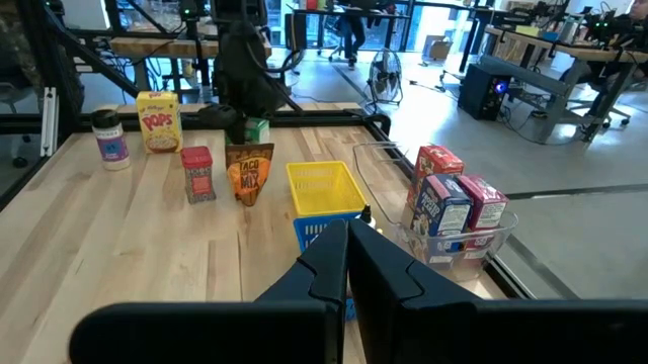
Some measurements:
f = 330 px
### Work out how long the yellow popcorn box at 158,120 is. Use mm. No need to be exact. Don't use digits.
One hundred twenty-four millimetres.

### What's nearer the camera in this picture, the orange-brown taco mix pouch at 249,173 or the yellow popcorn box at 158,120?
The orange-brown taco mix pouch.

